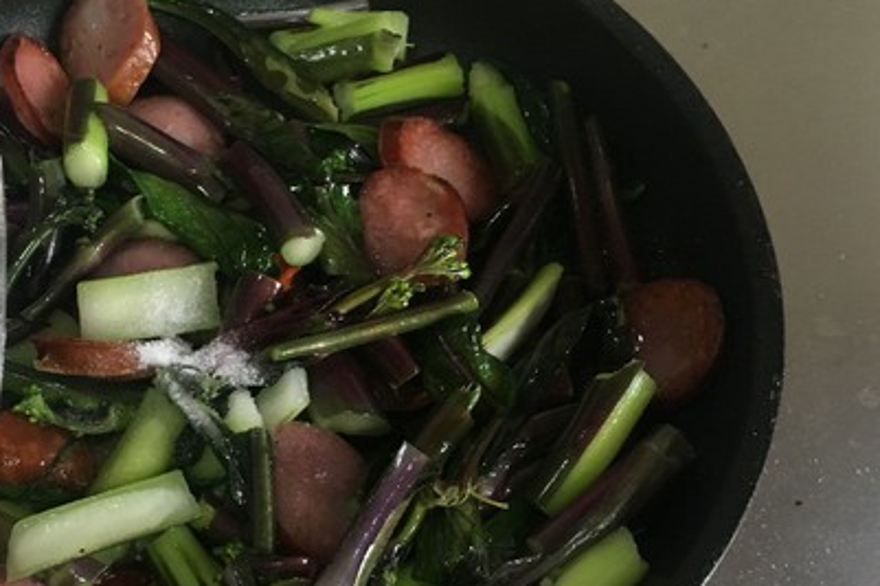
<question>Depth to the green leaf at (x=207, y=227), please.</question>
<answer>The green leaf at (x=207, y=227) sits about 593 millimetres away.</answer>
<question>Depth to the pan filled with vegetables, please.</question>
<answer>The pan filled with vegetables sits about 564 millimetres away.</answer>
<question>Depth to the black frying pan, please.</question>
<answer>The black frying pan sits about 632 millimetres away.</answer>
